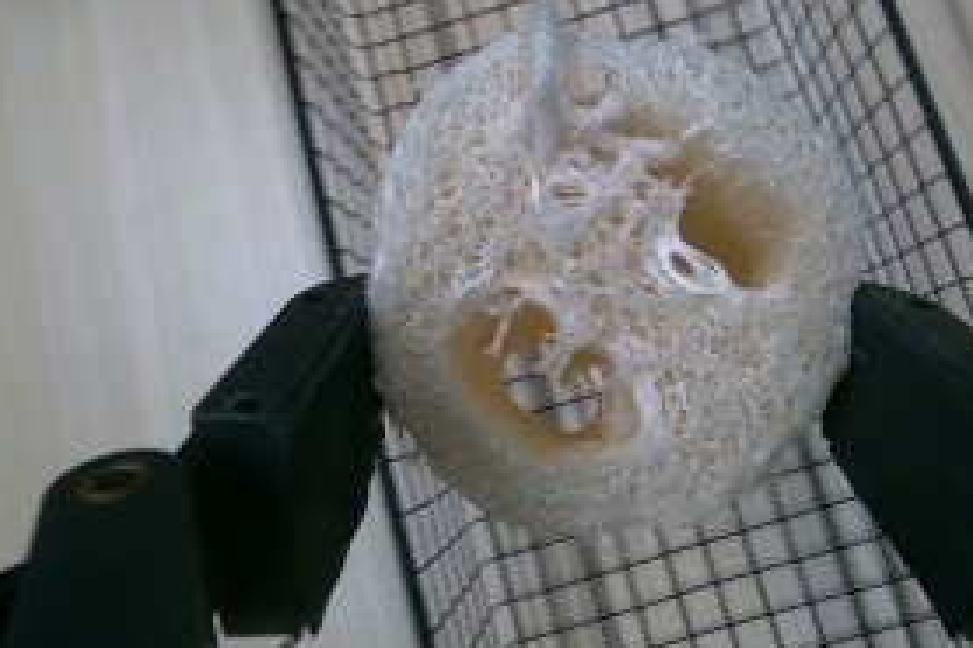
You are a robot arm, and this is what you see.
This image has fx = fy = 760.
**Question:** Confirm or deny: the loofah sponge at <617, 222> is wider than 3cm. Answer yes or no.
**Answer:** Yes

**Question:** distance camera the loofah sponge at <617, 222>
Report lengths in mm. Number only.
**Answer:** 75

